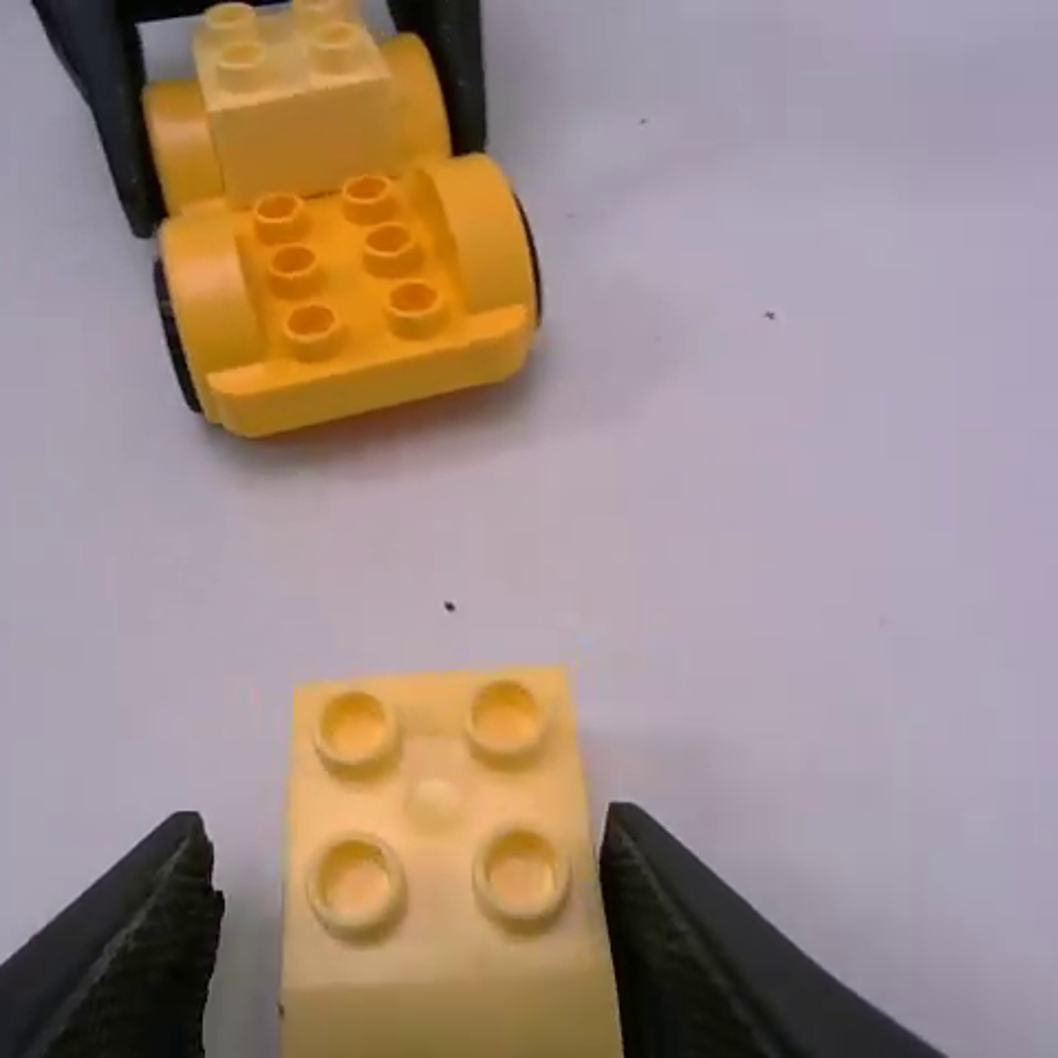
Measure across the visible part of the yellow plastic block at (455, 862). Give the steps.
Physical size ~ 3.2 cm
Edge pixels: (287, 862), (594, 862)
Size in pixels = 594 - 287 = 307 px
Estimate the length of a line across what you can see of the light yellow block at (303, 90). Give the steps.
Physical size ~ 3.2 cm
Edge pixels: (206, 110), (390, 74)
Size in pixels = sqrt((390 - 206)**2 + (110 - 74)**2) = 187 px
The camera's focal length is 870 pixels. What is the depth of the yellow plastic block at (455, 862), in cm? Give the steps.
Depth = focal length * physical size / size in pixels = 870 * 3.2 / 307 = 9.1 cm
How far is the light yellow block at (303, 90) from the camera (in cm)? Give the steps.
Depth = focal length * physical size / size in pixels = 870 * 3.2 / 187 = 14.9 cm
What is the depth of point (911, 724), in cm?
11.2
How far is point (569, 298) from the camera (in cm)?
16.8
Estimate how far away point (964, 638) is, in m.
0.118
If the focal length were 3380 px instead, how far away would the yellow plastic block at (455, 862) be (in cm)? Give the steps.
Depth = focal length * physical size / size in pixels = 3380 * 3.2 / 307 = 35.2 cm
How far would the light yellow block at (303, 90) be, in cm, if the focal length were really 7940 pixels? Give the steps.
Depth = focal length * physical size / size in pixels = 7940 * 3.2 / 187 = 135.9 cm
